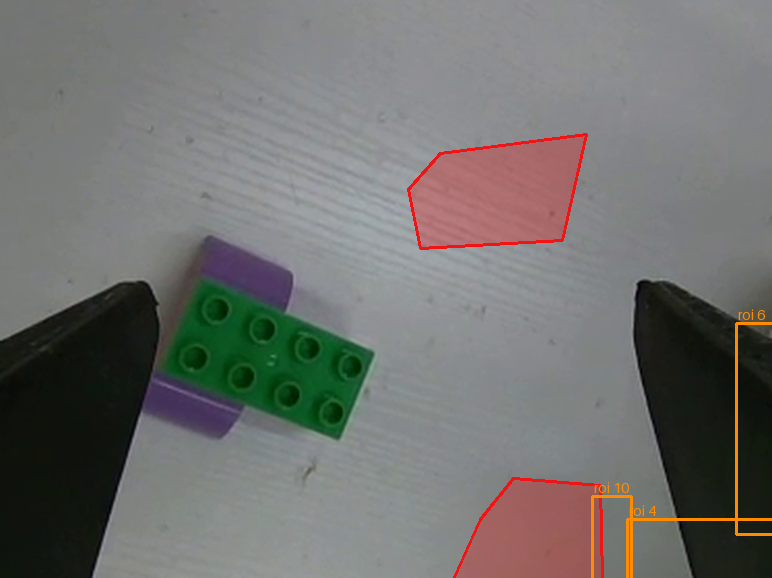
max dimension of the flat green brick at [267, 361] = 6.2 centimeters.
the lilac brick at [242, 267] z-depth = 27.0 centimeters.
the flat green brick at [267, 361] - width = 3.0 centimeters.
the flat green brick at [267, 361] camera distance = 25.5 centimeters.
